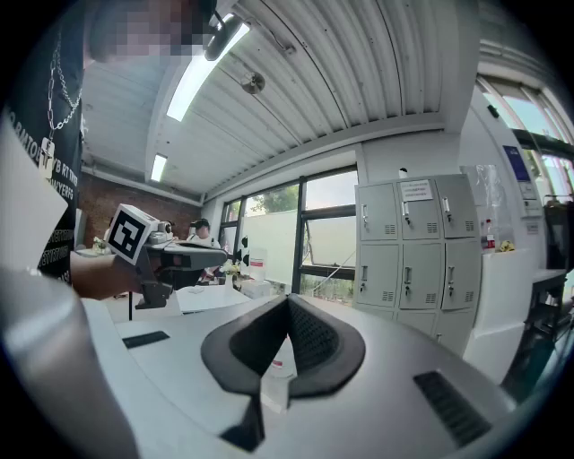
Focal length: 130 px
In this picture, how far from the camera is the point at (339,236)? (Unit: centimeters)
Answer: ~182.6 centimeters
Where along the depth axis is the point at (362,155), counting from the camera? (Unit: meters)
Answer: ~1.437 meters
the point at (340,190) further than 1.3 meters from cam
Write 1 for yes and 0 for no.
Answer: 1
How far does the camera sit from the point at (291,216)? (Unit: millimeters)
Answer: ~2304 millimeters
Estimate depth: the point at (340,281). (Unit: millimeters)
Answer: ~1656 millimeters
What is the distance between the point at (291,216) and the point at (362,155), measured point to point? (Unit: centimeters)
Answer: ~140.7 centimeters
